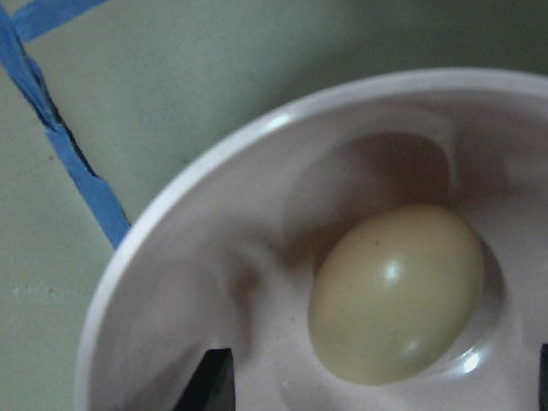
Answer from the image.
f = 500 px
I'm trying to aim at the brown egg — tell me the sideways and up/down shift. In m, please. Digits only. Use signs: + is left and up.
[-0.001, 0.032]
